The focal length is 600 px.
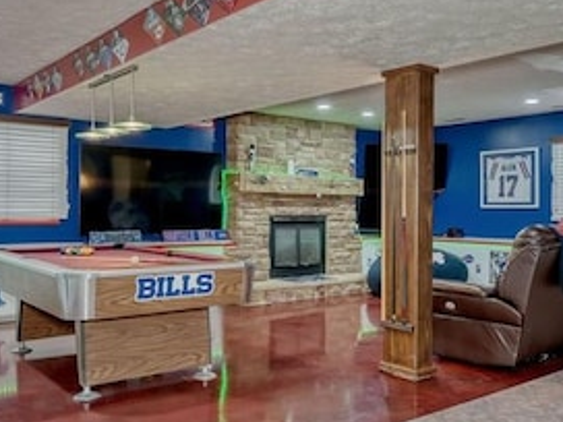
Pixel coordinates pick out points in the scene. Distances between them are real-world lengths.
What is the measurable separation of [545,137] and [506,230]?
1465 millimetres

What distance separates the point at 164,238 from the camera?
7668 millimetres

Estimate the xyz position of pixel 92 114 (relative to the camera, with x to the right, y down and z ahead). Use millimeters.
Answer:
(-2089, -1070, 6825)

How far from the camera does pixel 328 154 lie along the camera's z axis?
897 cm

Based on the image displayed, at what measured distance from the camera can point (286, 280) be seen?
327 inches

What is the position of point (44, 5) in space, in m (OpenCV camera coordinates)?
(-1.54, -1.35, 4.03)

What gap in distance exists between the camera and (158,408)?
3793 mm

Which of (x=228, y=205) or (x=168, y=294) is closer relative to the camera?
(x=168, y=294)

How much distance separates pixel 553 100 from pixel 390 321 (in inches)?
166

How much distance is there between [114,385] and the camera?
4296mm

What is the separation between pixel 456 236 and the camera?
8872 millimetres

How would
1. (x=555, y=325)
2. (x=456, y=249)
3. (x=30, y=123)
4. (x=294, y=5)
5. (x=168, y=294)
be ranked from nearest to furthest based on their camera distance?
1. (x=294, y=5)
2. (x=168, y=294)
3. (x=555, y=325)
4. (x=30, y=123)
5. (x=456, y=249)

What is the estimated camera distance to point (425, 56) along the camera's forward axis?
4077mm

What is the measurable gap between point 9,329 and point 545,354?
5.15 meters

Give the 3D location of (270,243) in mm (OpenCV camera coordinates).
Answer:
(-131, 452, 8333)

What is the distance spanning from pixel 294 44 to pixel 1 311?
4.72 meters

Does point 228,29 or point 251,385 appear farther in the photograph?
point 251,385

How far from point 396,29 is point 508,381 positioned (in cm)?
260

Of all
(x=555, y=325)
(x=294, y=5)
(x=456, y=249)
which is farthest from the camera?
(x=456, y=249)

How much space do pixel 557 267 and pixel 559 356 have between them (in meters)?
0.92

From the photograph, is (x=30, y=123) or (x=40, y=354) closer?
(x=40, y=354)

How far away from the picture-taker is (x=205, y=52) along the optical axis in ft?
13.5

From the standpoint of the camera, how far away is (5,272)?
4.75m
